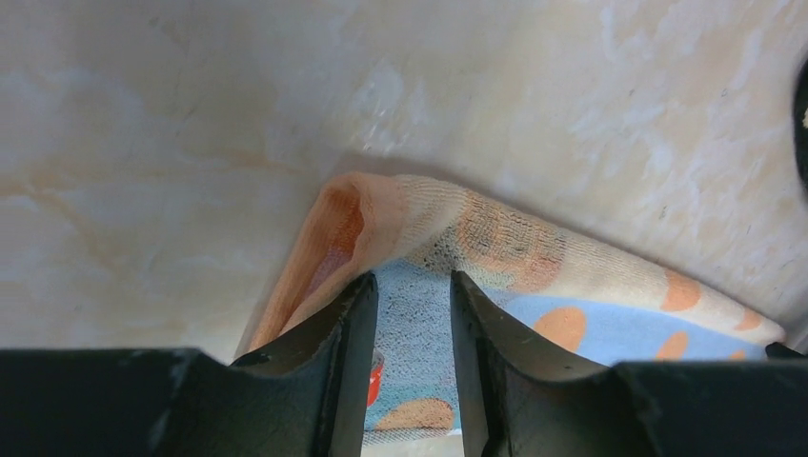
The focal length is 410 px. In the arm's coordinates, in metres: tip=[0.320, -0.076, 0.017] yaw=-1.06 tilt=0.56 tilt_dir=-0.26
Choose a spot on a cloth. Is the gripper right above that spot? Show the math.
Cloth: at (408, 226)
Going straight down, the gripper lands at: (406, 276)
Gap right in the image ≈ 0.000 m
Gap up in the image ≈ 0.022 m
Image right, in the arm's axes = (cos(yaw), sin(yaw)) = (cos(-1.06), sin(-1.06)) = (0.489, -0.872)
Image up, in the arm's axes = (-sin(yaw), cos(yaw)) = (0.872, 0.489)
Move = gap right · image right + gap up · image up = 0.000 · (0.489, -0.872) + 0.022 · (0.872, 0.489) = (0.019, 0.011) m
Goal = tip + move = (0.320, -0.076) + (0.019, 0.011) = (0.339, -0.065) m
Length of the move = √(0.019² + 0.011²) = 0.022 m
Lined up (within 0.02 m)? 0.022 ≥ 0.02, so no
